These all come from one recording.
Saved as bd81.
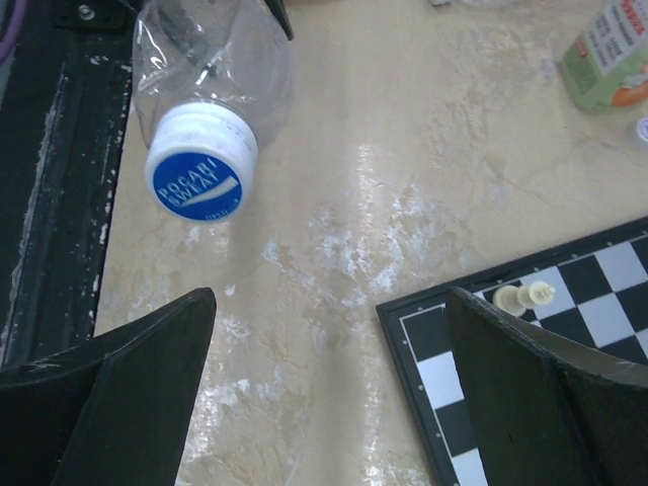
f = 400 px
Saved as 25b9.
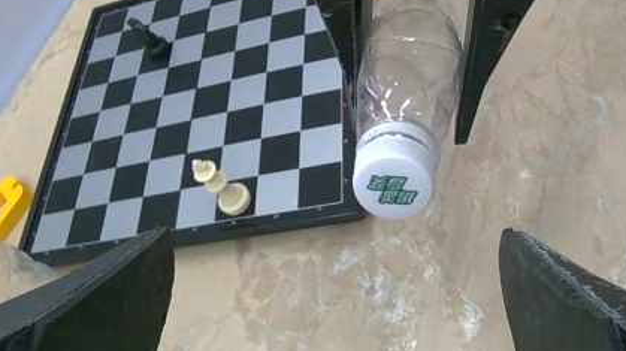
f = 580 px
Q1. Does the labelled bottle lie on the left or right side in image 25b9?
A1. right

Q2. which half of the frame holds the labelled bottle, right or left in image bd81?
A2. left

